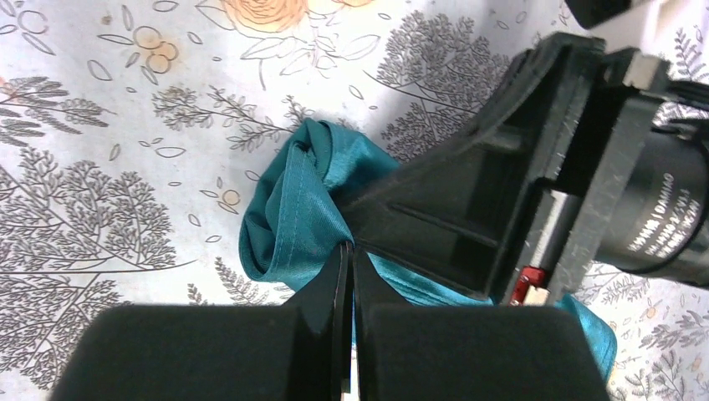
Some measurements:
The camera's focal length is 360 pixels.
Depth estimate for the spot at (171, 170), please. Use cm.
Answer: The depth is 16 centimeters.
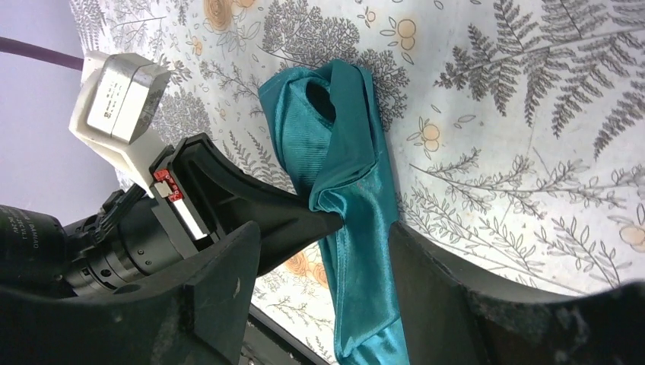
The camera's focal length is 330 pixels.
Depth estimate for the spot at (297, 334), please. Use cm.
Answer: The depth is 37 centimeters.
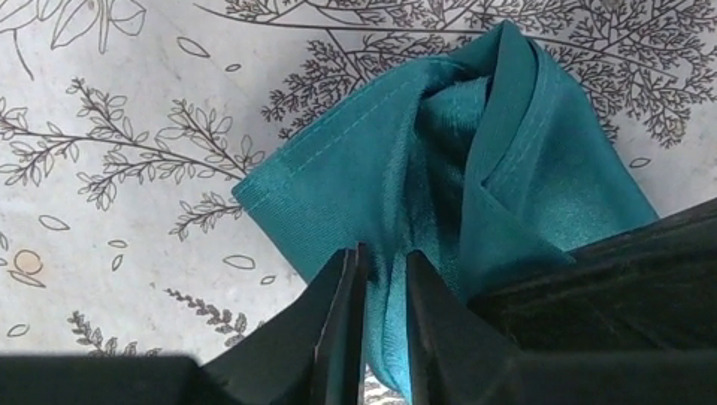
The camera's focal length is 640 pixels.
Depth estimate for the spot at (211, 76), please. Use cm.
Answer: The depth is 17 centimeters.
